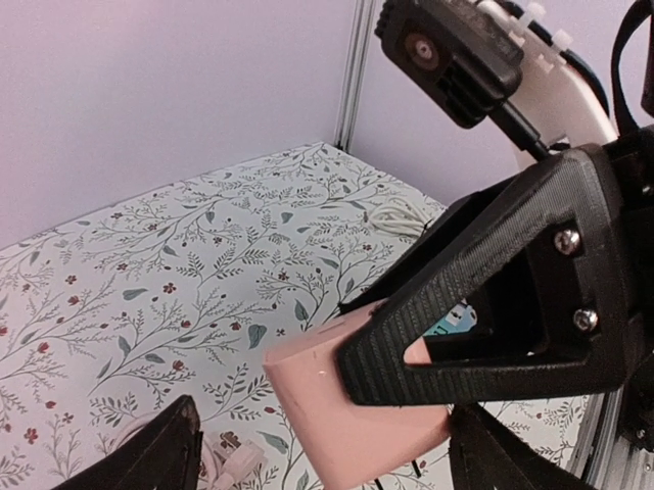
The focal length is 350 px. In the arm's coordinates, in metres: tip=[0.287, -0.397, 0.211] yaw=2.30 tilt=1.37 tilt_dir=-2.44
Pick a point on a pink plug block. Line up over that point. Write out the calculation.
Pink plug block: at (353, 443)
Spot straight below the gripper: (324, 420)
Offset right in the picture ≈ 0.006 m
Offset up in the picture ≈ -0.010 m
Picture right, in the arm's axes = (cos(yaw), sin(yaw)) = (cos(2.30), sin(2.30)) = (-0.666, 0.746)
Picture up, in the arm's axes = (-sin(yaw), cos(yaw)) = (-0.746, -0.666)
Move = offset right * picture right + offset up * picture up = 0.006 * (-0.666, 0.746) + (-0.010) * (-0.746, -0.666) = (0.003, 0.011) m
New position = tip + move = (0.287, -0.397) + (0.003, 0.011) = (0.290, -0.386) m
Length of the move = sqrt(0.003^2 + 0.011^2) = 0.011 m
Already lined up (within 0.02 m)? 0.011 < 0.02, so yes
